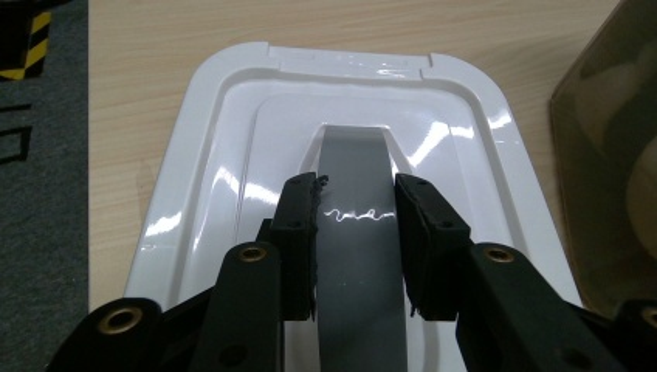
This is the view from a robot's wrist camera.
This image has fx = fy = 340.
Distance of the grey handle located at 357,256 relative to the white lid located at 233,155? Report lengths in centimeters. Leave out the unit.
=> 11.6
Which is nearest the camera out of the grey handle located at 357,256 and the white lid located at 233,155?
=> grey handle
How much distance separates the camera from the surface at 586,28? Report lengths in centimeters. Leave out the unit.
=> 34.7
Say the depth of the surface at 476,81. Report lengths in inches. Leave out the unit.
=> 8.8
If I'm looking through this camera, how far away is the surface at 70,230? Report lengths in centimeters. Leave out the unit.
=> 78.9
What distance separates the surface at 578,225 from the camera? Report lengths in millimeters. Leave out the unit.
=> 206
